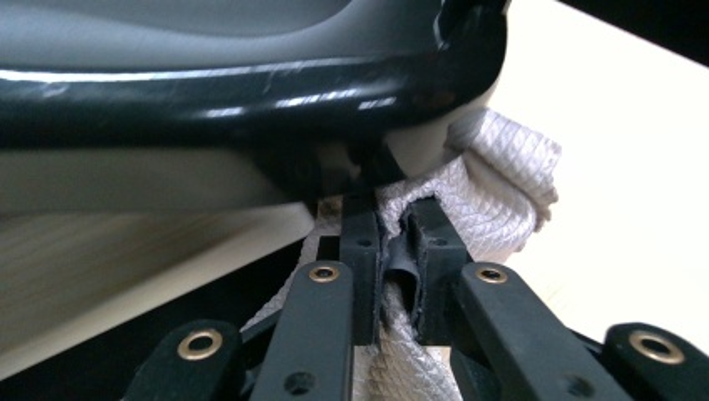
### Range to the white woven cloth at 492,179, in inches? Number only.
4.0

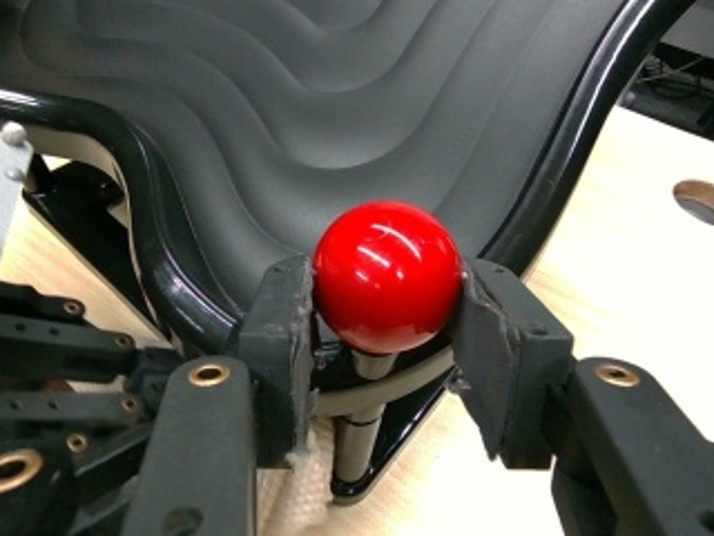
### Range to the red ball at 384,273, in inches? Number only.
3.5

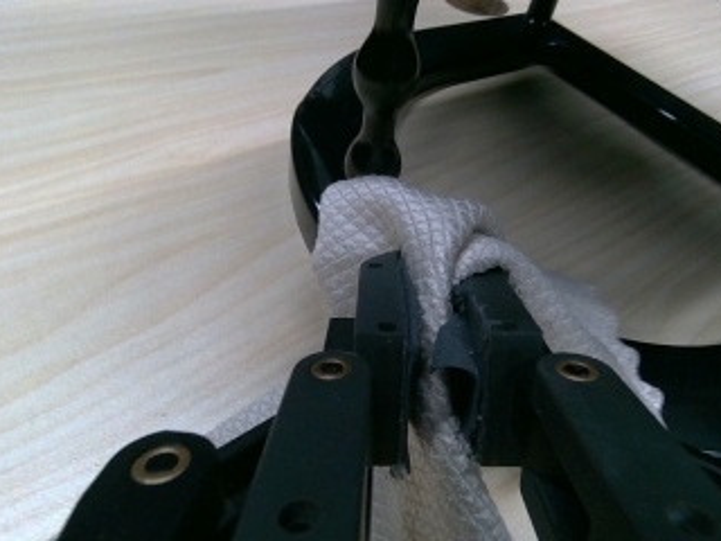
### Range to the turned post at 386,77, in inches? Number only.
5.0

